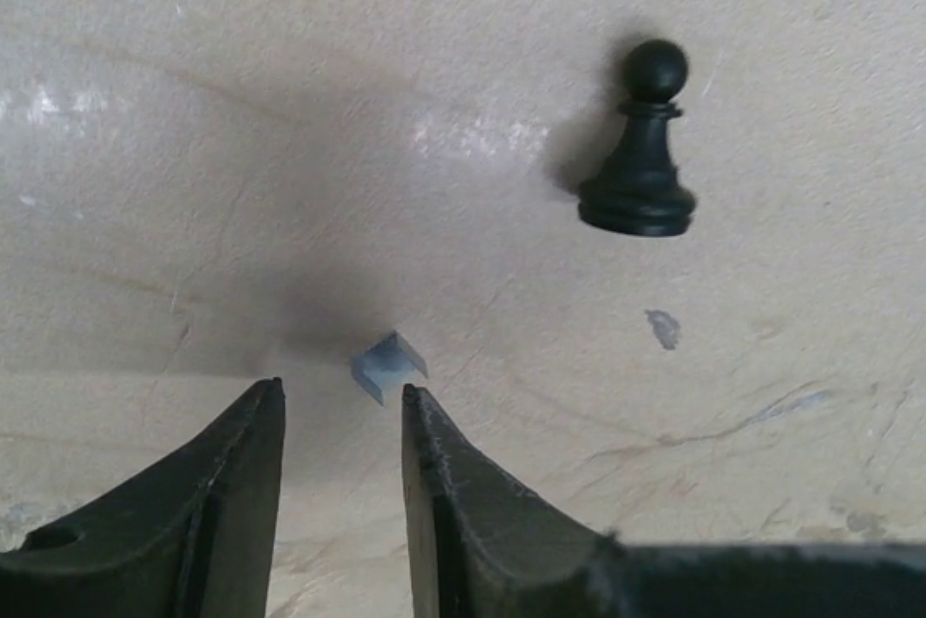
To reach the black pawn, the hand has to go right.
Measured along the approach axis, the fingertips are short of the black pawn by 2.2 cm.
